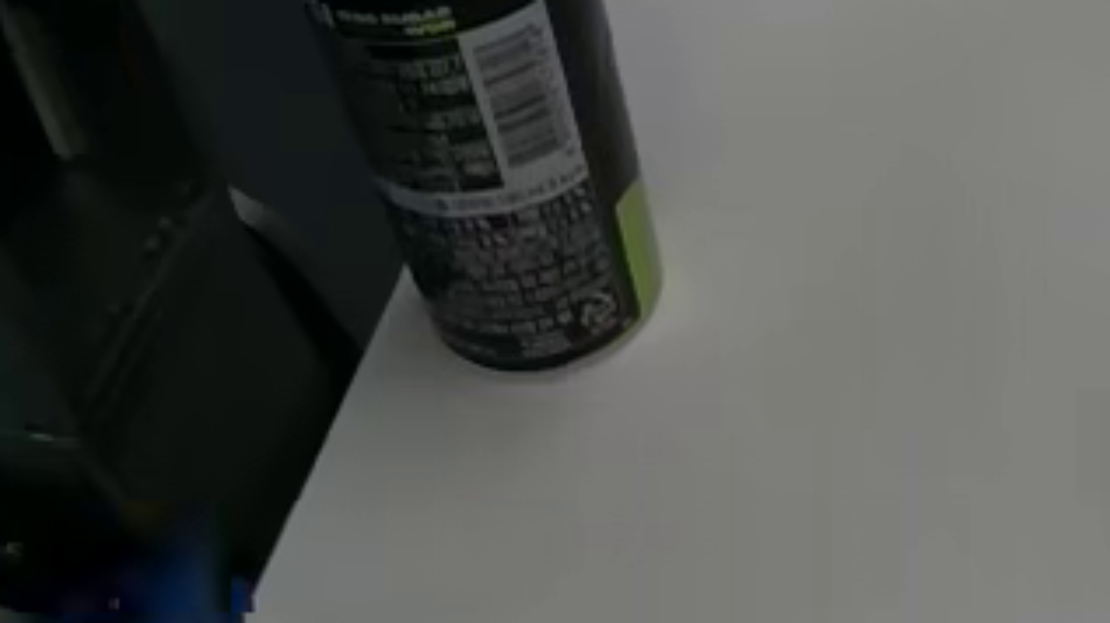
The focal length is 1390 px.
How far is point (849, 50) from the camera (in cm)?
35.6
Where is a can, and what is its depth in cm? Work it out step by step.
Position in the image: (474, 96)
Edges: (355, 124), (617, 63)
Size in the image = sqrt((617 - 355)^2 + (124 - 63)^2) = 269 px
True size: about 4.9 cm
Distance from the camera = focal length * true size / size in the image = 1390 * 4.9 / 269 = 25.3 cm
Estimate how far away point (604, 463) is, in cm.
26.4
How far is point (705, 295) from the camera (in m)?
0.295
